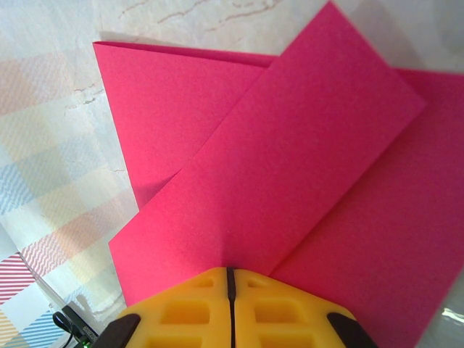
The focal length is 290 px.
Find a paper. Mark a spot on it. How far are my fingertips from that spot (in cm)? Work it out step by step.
Where the fingertips would meet: pixel (233, 282), depth: about 9.3 cm
Paper: pixel (321, 114), depth: about 4.8 cm
Forward = object depth - fingertip depth = 4.8 - 9.3 = -4.5 cm
Right of the fingertips: about 1.4 cm
Down from the fingertips: about -4.5 cm
Straight-line distance = sqrt(forward^2 + right^2 + down^2) = sqrt((-4.5)^2 + 1.4^2 + (-4.5)^2) = 6.5 cm
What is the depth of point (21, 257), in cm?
57.9
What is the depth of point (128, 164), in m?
0.095
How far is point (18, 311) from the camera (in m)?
0.600
